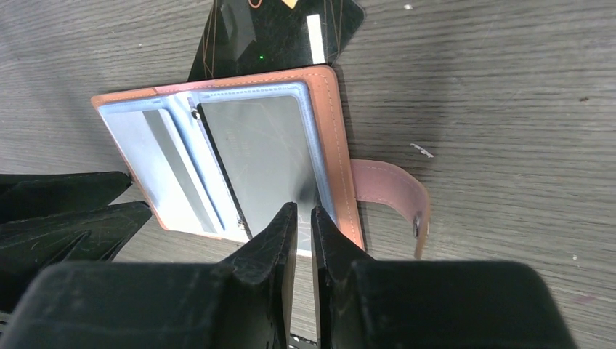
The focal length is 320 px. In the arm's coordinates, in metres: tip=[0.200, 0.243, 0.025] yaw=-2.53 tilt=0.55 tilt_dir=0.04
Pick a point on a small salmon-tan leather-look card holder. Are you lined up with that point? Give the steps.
Small salmon-tan leather-look card holder: at (232, 145)
Going straight down, the gripper lands at: (307, 206)
Gap right in the picture ~ -0.039 m
Gap up in the picture ~ 0.025 m
Picture right, in the arm's axes = (cos(yaw), sin(yaw)) = (cos(-2.53), sin(-2.53)) = (-0.819, -0.574)
Picture up, in the arm's axes = (-sin(yaw), cos(yaw)) = (0.574, -0.819)
Move = gap right * picture right + gap up * picture up = -0.039 * (-0.819, -0.574) + 0.025 * (0.574, -0.819) = (0.046, 0.002) m
Goal = tip + move = (0.200, 0.243) + (0.046, 0.002) = (0.246, 0.245) m
Length of the move = sqrt(0.046**2 + 0.002**2) = 0.046 m
Lined up (within 0.02 m)? 0.046 >= 0.02, so no
